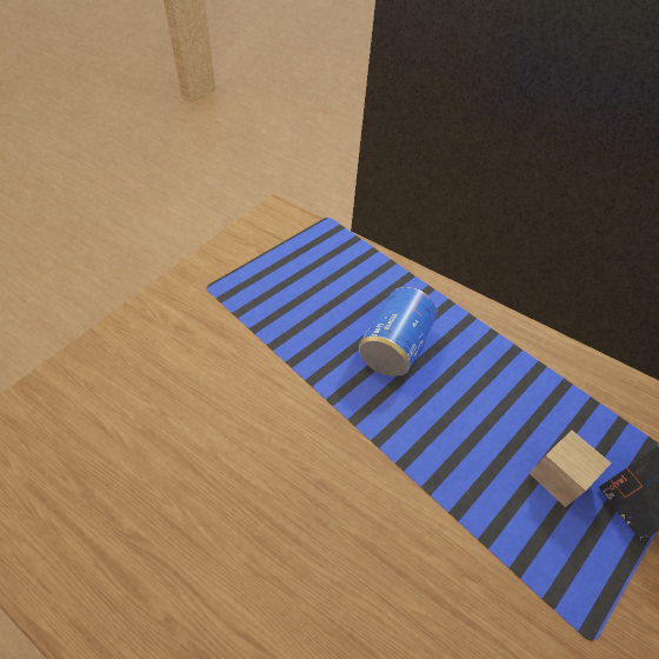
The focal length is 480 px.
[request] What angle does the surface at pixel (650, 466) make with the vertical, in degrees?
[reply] 17°
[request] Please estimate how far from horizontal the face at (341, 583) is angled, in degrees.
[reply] 0°
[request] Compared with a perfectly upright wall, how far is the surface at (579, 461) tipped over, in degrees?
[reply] 90°
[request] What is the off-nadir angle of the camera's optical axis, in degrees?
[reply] 39°
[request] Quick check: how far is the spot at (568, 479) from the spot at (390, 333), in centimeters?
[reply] 26.0 cm
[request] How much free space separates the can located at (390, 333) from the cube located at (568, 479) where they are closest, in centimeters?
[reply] 18.6 cm
